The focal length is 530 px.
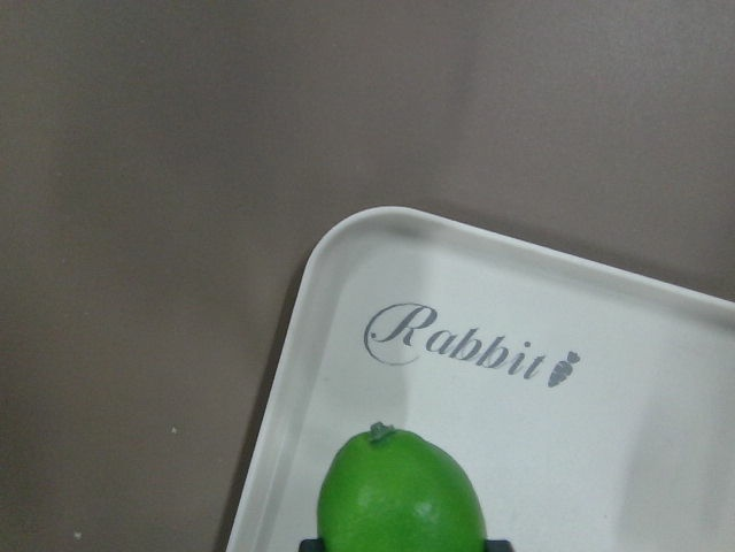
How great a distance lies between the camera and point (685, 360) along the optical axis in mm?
222

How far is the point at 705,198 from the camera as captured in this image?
218mm

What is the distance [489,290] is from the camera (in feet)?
0.721

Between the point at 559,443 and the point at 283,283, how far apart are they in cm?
13.4

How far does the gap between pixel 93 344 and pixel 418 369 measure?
5.38 inches

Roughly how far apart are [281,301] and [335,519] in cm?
9.4

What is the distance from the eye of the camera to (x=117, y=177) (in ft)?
0.716

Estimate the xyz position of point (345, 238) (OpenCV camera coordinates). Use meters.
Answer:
(-0.009, -0.016, 0.212)

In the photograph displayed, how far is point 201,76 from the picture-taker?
0.215m

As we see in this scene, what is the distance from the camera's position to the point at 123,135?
0.711 feet

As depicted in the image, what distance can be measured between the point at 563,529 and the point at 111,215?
0.231m

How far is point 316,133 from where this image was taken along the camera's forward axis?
217 millimetres

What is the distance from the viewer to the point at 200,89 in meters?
0.215

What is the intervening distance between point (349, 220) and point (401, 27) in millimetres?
81

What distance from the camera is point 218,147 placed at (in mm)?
217

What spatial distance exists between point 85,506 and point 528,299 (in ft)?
0.685

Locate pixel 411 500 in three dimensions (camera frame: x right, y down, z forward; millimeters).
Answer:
(12, 62, 151)

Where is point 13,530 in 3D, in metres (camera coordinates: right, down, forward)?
(-0.155, 0.109, 0.231)
